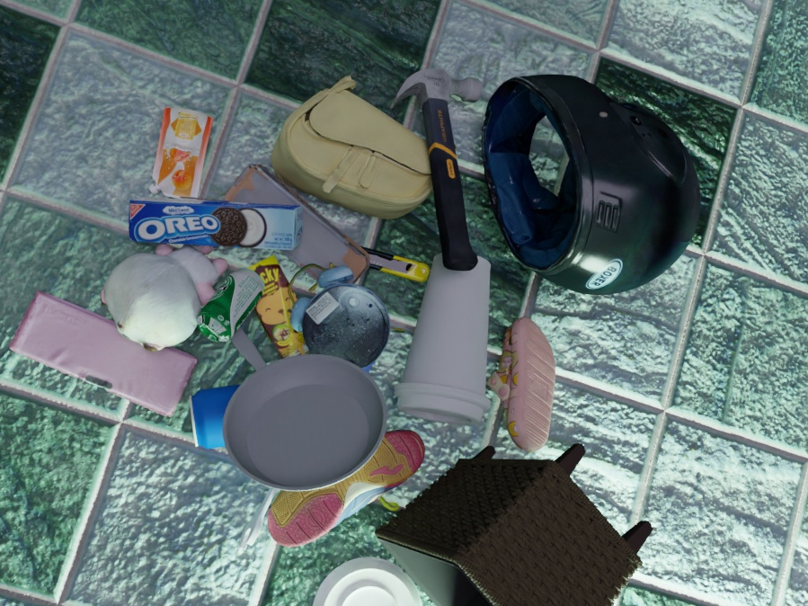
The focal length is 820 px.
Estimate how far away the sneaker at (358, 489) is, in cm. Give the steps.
Edge pixels: (268, 532), (423, 445)
True size across the view ≈ 24.2 cm
Apparent size = sqrt((423 - 268)^2 + (532 - 445)^2) = 178 px
Depth = focal length * true size / apparent size = 820 * 24.2 / 178 = 111.5 cm
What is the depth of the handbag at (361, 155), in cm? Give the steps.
Edge pixels: (294, 110), (413, 210)
True size across the view ≈ 21.8 cm
Apparent size = sqrt((413 - 294)^2 + (210 - 110)^2) = 155 px
Depth = focal length * true size / apparent size = 820 * 21.8 / 155 = 115.3 cm
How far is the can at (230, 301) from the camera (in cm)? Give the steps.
Edge pixels: (253, 271), (208, 339)
True size across the view ≈ 10.8 cm
Apparent size = sqrt((253 - 208)^2 + (339 - 271)^2) = 82 px
Depth = focal length * true size / apparent size = 820 * 10.8 / 82 = 108.0 cm
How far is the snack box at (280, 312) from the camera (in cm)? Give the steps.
Edge pixels: (266, 257), (286, 357)
True size across the view ≈ 14.2 cm
Apparent size = sqrt((286 - 266)^2 + (357 - 257)^2) = 102 px
Depth = focal length * true size / apparent size = 820 * 14.2 / 102 = 114.2 cm
